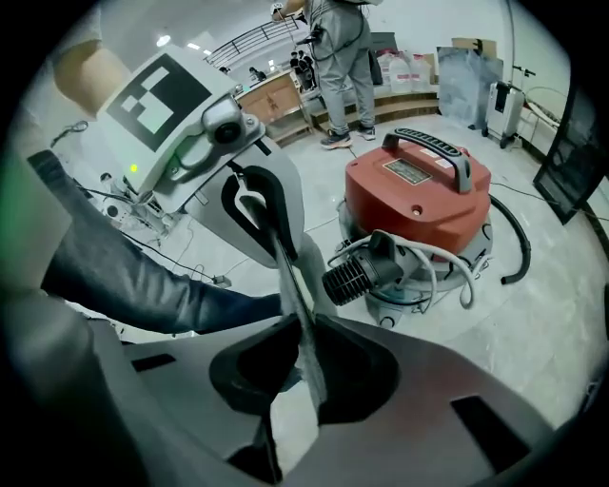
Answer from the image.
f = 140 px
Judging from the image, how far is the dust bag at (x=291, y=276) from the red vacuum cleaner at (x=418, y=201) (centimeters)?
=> 15.4cm or so.
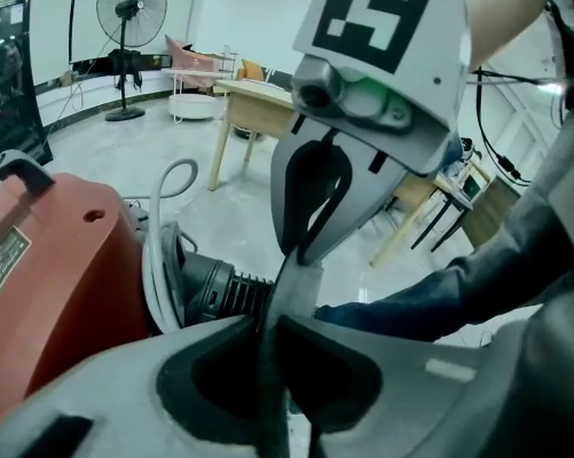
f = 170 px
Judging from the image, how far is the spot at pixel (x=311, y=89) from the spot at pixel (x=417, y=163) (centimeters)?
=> 7.2cm or so.
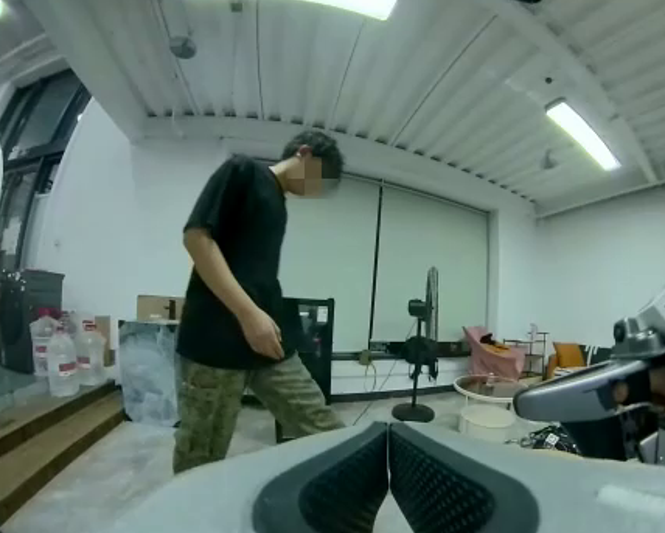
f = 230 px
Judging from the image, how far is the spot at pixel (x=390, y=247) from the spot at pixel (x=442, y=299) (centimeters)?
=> 98.1cm or so.
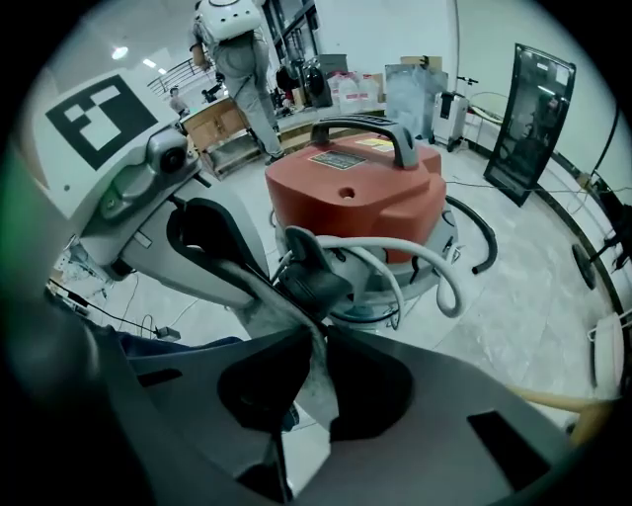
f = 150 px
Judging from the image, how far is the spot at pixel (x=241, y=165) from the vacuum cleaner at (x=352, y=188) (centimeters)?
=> 191.0cm or so.
